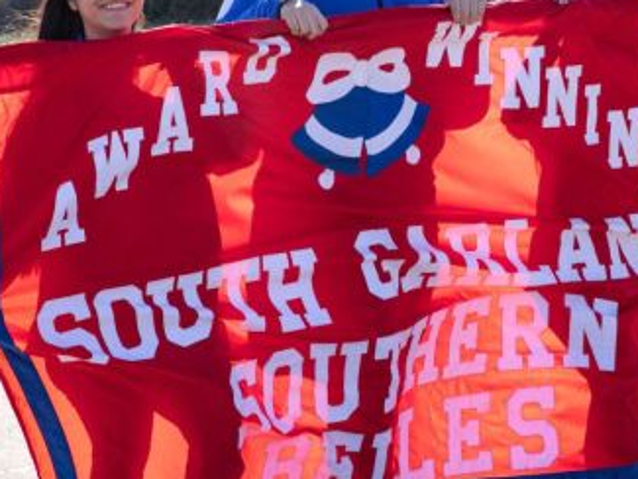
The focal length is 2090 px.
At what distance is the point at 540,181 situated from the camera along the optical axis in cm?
561

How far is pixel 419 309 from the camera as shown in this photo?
17.8 feet

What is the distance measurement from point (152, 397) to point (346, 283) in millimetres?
611

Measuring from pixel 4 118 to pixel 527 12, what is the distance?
1454 millimetres

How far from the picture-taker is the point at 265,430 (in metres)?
5.19

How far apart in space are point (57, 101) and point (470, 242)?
1169 mm

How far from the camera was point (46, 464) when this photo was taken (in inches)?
199

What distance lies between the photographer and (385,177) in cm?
547

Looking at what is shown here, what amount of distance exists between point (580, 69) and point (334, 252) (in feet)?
2.90

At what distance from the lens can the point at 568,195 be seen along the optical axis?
5.60 m

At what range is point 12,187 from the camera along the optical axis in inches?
201

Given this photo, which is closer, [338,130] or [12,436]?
[338,130]

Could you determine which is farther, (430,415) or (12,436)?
(12,436)

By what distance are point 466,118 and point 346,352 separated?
74 centimetres

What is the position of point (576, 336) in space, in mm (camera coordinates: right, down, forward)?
(680, 257, 5516)

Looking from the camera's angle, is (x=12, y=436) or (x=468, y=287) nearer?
(x=468, y=287)

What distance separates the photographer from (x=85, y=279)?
5.10 m

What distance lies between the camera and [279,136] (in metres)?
5.37

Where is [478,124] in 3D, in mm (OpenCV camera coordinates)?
(427, -308, 5585)

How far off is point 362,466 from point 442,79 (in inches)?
41.4

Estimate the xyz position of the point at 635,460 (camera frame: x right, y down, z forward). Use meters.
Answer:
(0.82, 0.57, 5.43)
